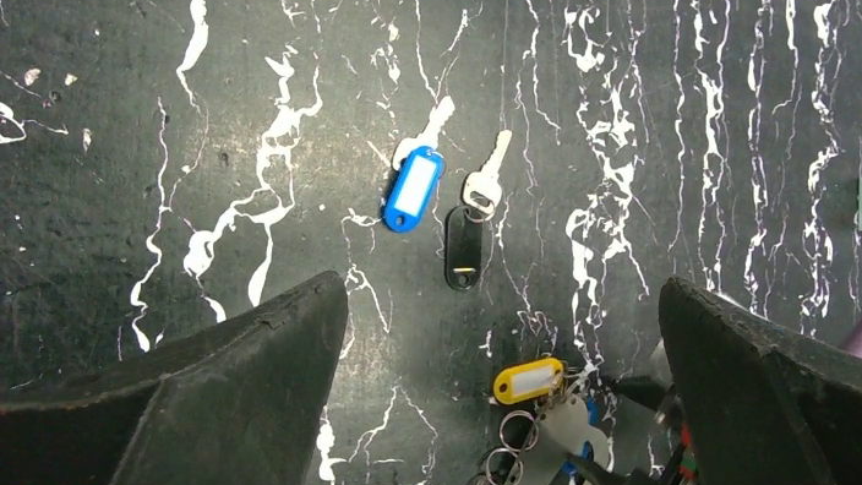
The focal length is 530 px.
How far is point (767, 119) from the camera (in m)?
0.460
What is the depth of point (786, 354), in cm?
8.6
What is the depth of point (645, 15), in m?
0.383
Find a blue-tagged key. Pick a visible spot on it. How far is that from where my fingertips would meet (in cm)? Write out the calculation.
Where the fingertips would meet: at (501, 285), depth ≈ 14.9 cm
Blue-tagged key: at (423, 164), depth ≈ 28.3 cm
Ahead = object depth − fingertip depth = 28.3 − 14.9 = 13.4 cm
Right of the fingertips ≈ -4.4 cm
Down from the fingertips ≈ -4.8 cm
Total distance = √(ahead² + right² + down²) = √(13.4² + (-4.4)² + (-4.8)²) = 14.9 cm
